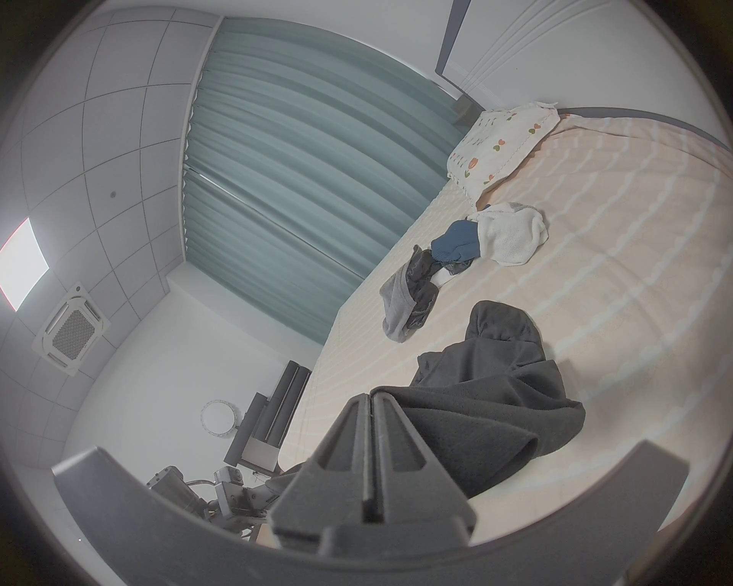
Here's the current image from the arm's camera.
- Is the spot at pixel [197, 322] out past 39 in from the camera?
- yep
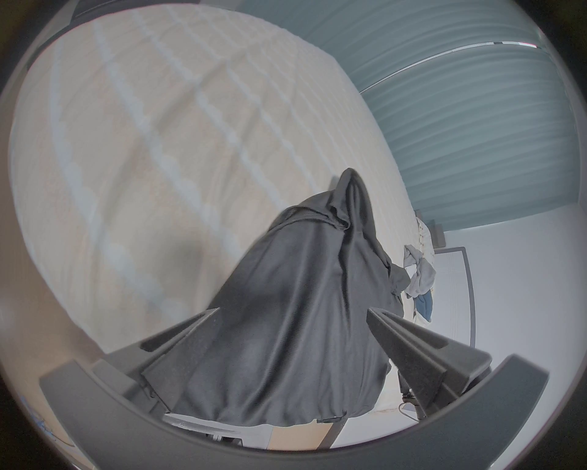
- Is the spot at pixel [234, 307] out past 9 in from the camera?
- nope
